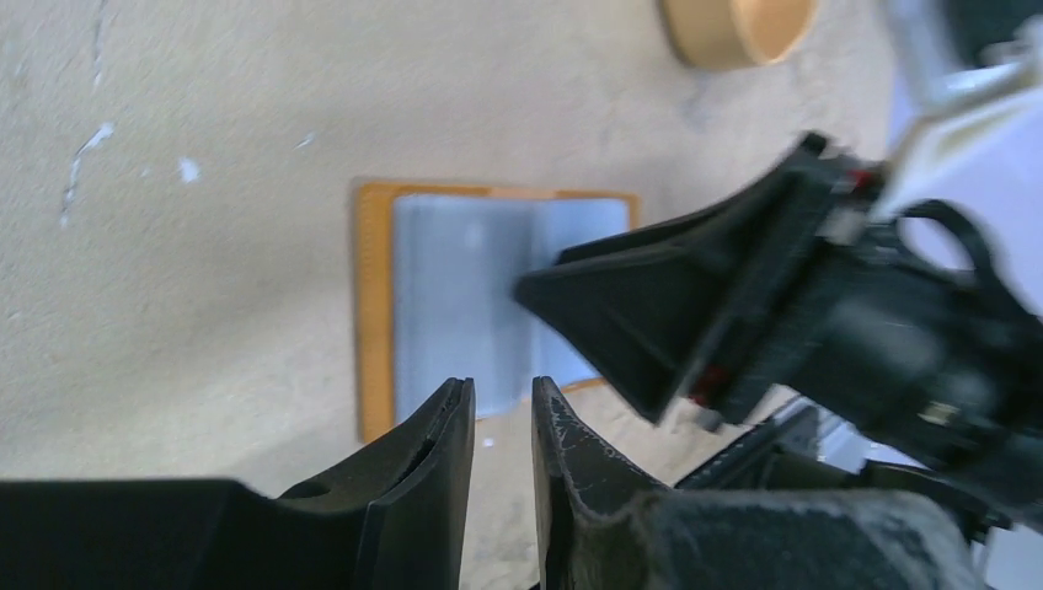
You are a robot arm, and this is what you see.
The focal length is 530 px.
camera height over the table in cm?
The lens's height over the table is 19.1 centimeters.
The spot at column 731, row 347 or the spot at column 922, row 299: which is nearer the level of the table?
The one that's lower is the spot at column 731, row 347.
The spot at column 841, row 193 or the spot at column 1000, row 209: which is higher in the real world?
Of the spot at column 841, row 193 and the spot at column 1000, row 209, the spot at column 841, row 193 is higher.
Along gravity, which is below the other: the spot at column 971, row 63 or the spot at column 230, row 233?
Of the spot at column 971, row 63 and the spot at column 230, row 233, the spot at column 230, row 233 is lower.
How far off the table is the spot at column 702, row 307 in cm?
Measured up from the table, the spot at column 702, row 307 is at 9.7 centimeters.
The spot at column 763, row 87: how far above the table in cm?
Relative to the table, the height of the spot at column 763, row 87 is 0.0 centimeters.
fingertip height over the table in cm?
To bring its tips level with the table, the hand must descend 7.8 centimeters.
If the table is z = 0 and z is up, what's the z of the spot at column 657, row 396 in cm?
The spot at column 657, row 396 is 8.3 centimeters above the table.
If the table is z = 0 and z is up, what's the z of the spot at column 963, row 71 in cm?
Measured up from the table, the spot at column 963, row 71 is at 15.4 centimeters.
